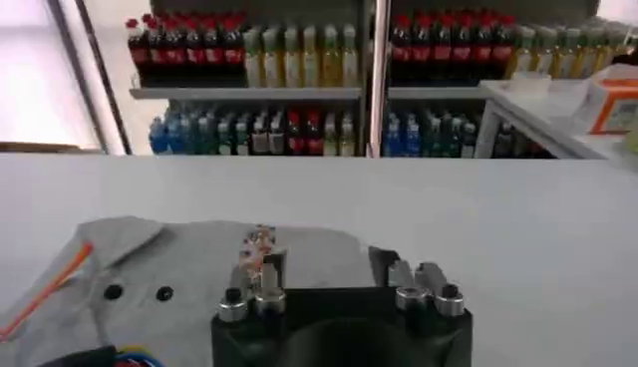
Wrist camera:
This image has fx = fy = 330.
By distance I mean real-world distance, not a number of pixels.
[INFO] range the point at 162,339 to the point at 299,20: 1.452 m
[INFO] lens-to-point at 505,237 distance: 0.375 m
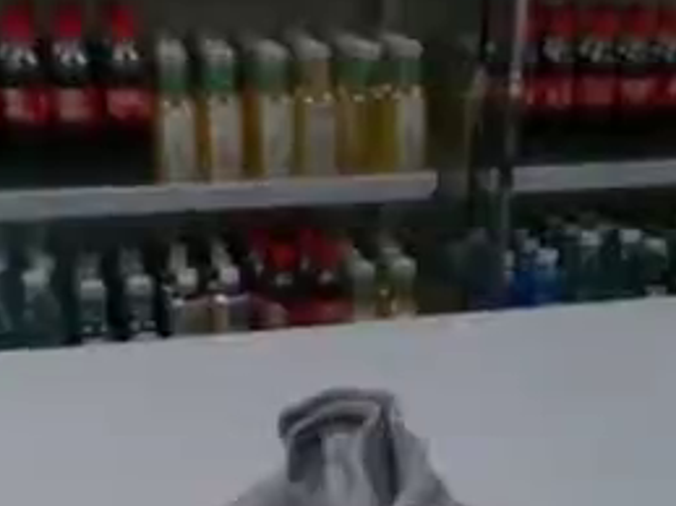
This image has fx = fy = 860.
[INFO] range the point at 387,149 to the point at 298,103: 0.160 m
[INFO] lens-to-point at 661,142 distance: 1.524 m
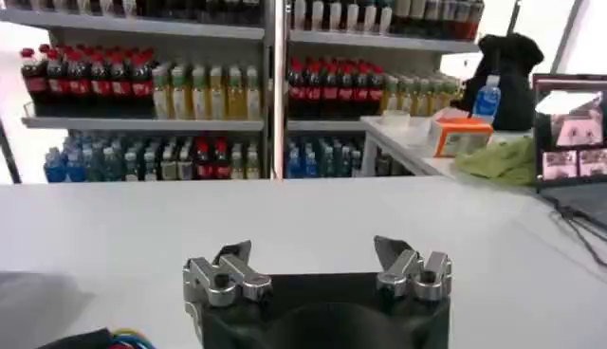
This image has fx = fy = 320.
[INFO] range the point at 428,111 to the point at 38,259: 1.459 m
[INFO] lens-to-point at 94,125 distance: 1.191 m
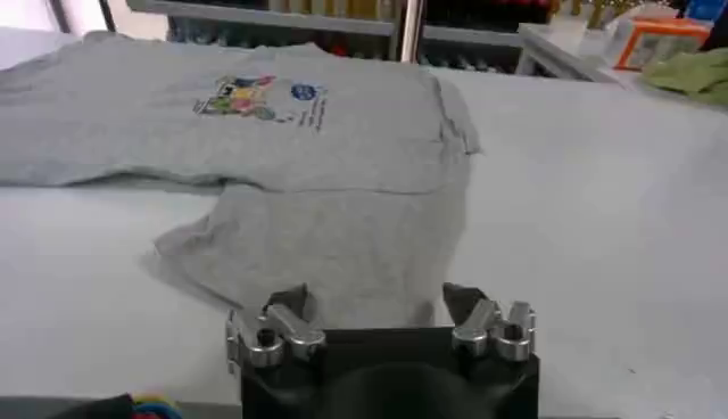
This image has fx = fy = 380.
[INFO] range the point at 55,126 to the point at 0,129: 0.041 m
[INFO] lens-to-point at 55,126 distance: 0.363 m
